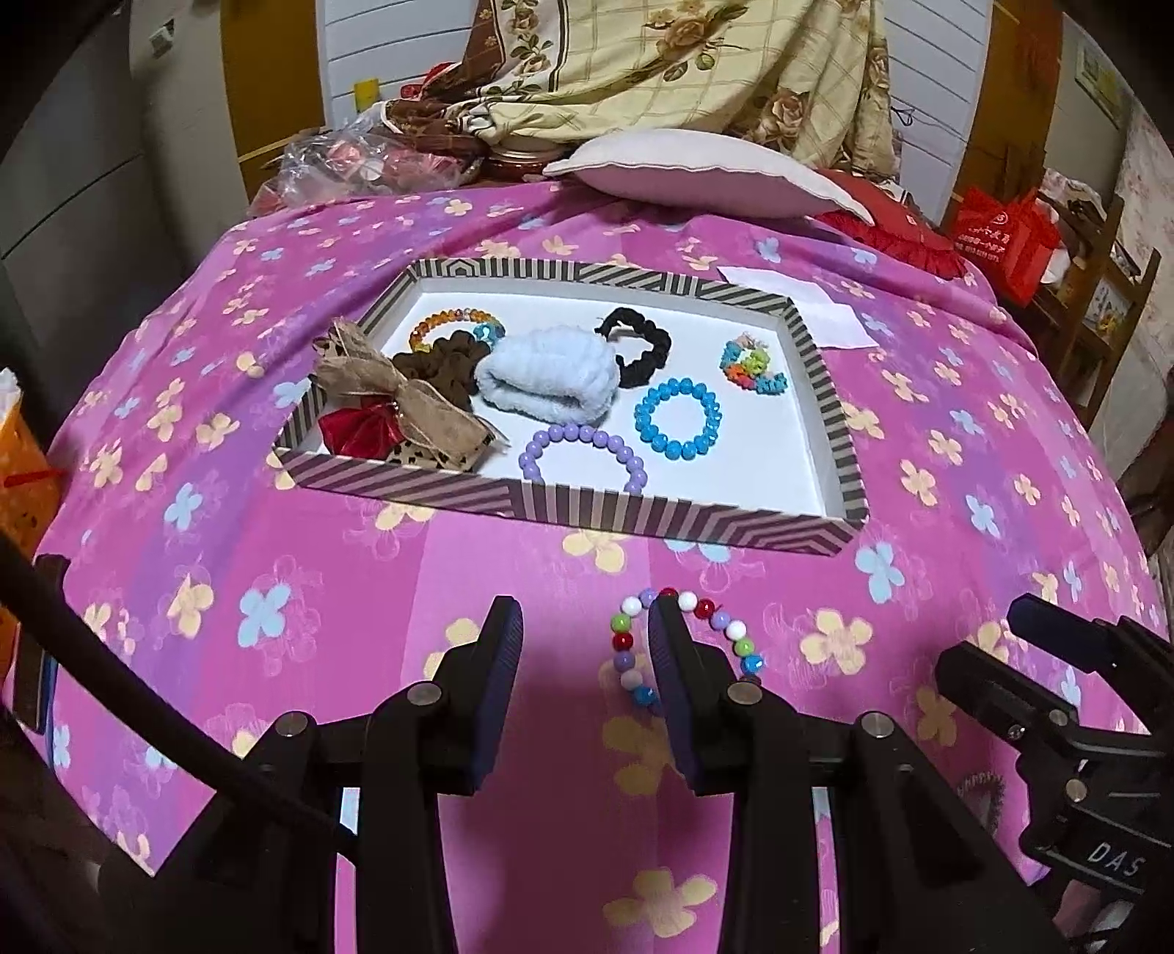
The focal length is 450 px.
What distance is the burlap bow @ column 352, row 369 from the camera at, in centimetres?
around 22 cm
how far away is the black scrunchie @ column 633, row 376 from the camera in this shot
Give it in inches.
around 12 in
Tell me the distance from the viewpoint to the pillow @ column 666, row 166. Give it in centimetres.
around 41 cm
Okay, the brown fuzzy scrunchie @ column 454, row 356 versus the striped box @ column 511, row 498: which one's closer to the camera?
the striped box
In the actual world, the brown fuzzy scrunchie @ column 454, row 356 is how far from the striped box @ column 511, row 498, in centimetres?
around 12 cm
